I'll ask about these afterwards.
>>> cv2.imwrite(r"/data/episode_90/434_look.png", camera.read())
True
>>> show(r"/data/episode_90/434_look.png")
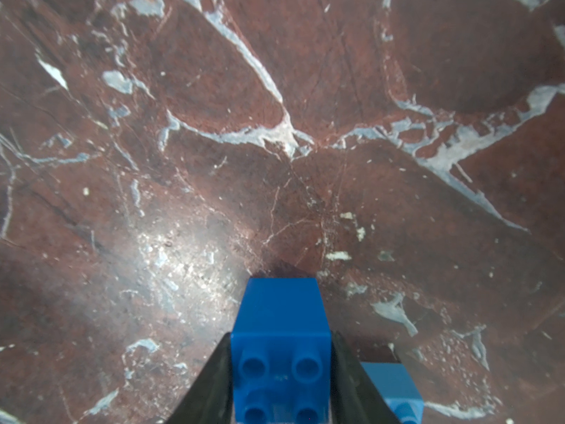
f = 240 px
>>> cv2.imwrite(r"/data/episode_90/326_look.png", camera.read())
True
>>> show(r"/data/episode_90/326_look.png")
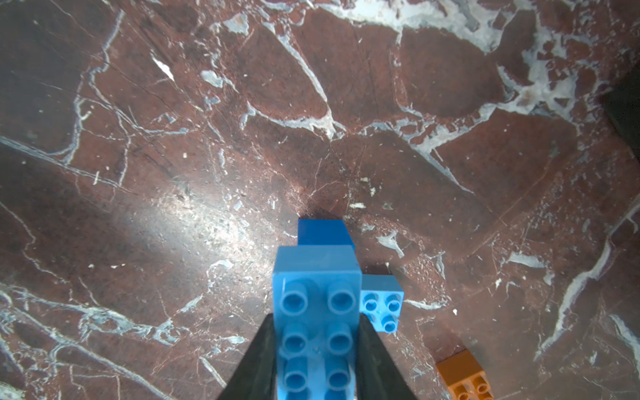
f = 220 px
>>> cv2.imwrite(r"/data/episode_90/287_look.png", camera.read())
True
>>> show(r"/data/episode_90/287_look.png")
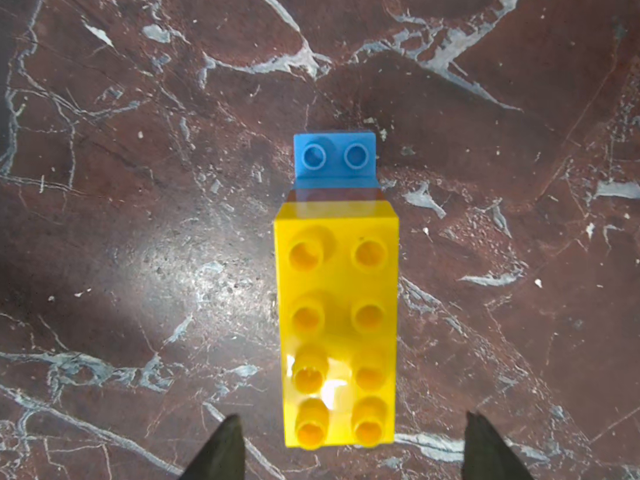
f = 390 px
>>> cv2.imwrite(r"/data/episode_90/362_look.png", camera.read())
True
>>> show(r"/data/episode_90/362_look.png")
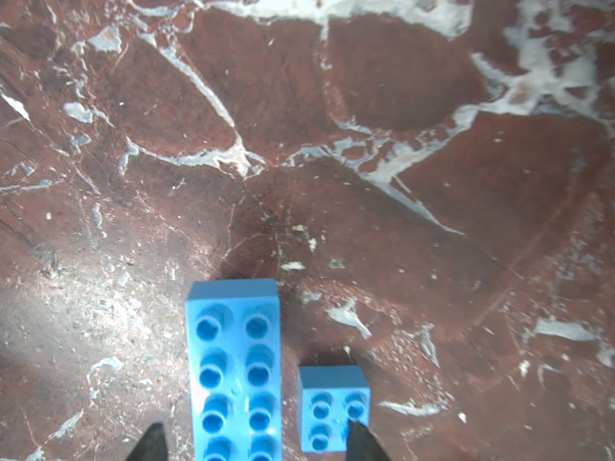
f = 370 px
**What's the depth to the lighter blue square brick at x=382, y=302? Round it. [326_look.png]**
0.16 meters

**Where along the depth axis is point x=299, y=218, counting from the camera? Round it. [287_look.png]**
0.10 meters

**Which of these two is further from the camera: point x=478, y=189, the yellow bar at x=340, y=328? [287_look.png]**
point x=478, y=189

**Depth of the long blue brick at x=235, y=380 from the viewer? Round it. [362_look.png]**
0.12 meters

